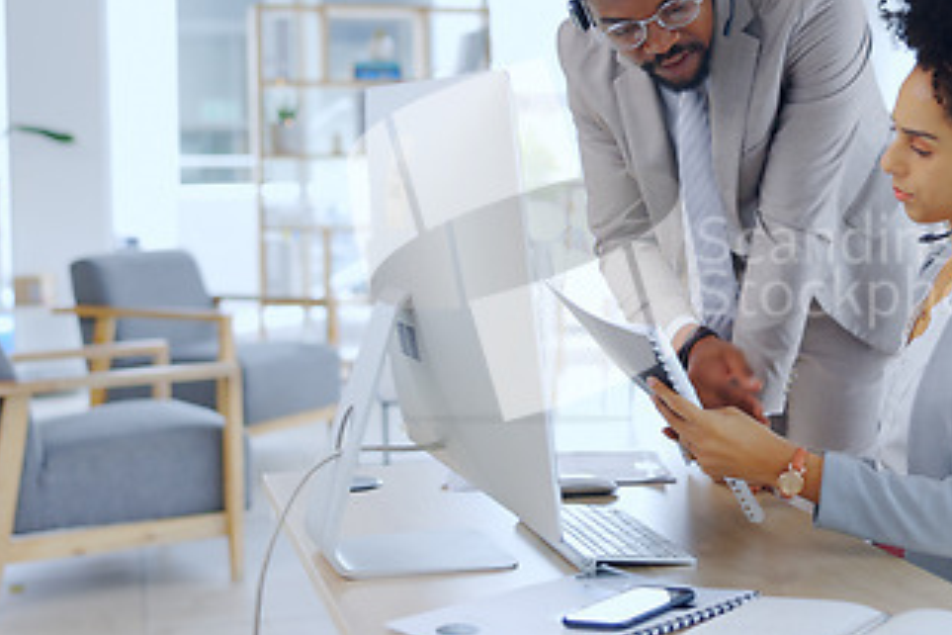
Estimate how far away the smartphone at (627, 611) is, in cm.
124.4
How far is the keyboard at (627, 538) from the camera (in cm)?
149.6
